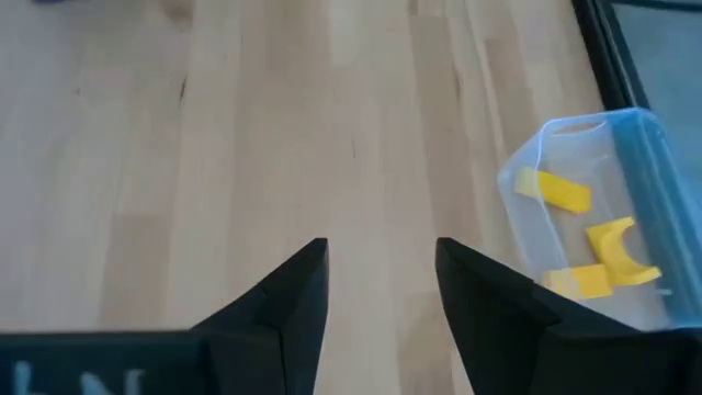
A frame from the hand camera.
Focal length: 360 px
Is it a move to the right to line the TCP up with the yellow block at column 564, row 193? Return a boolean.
true
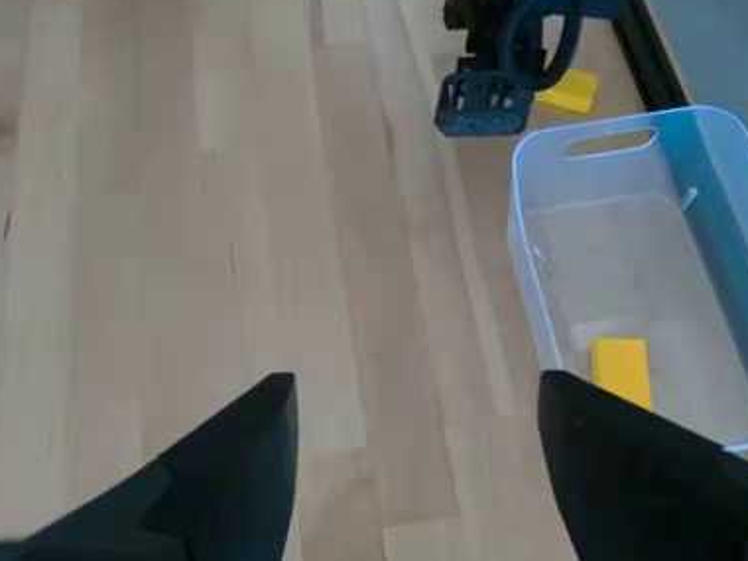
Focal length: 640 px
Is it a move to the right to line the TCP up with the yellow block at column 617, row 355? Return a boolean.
true
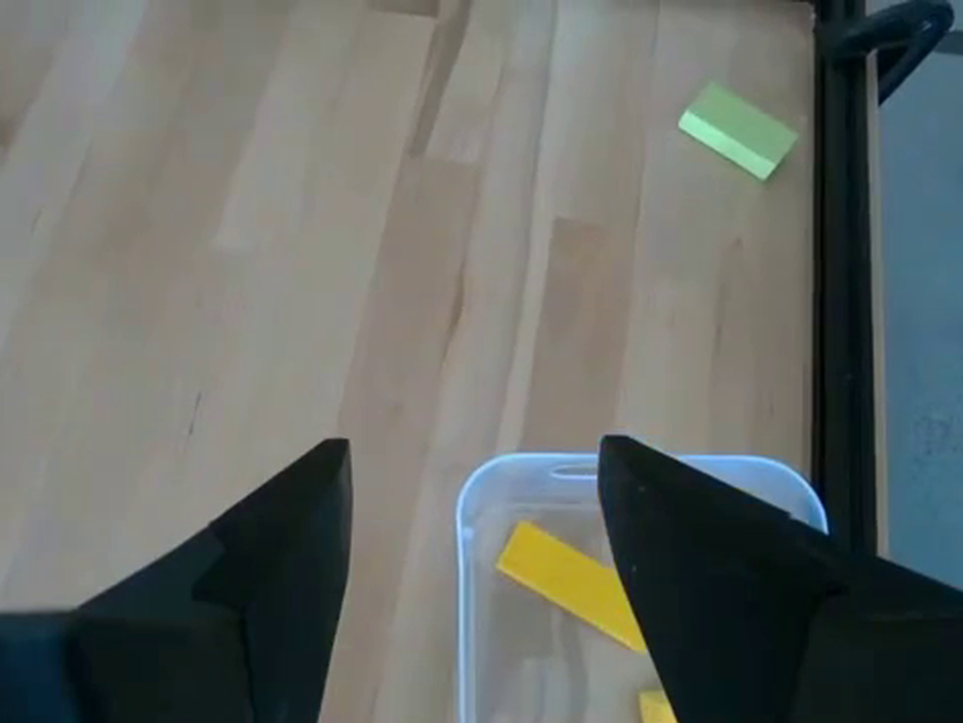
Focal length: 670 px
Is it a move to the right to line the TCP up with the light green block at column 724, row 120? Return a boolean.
true
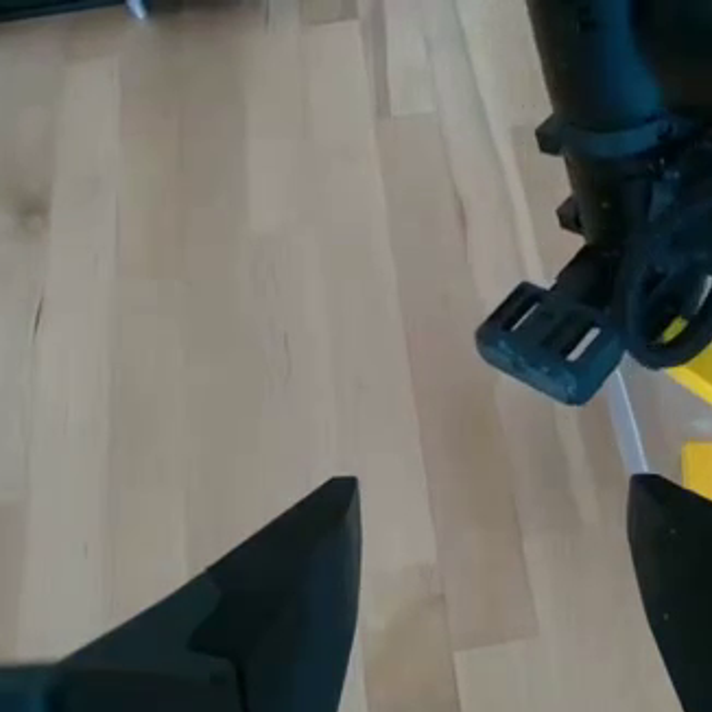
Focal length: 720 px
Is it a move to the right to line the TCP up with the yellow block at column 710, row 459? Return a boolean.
true
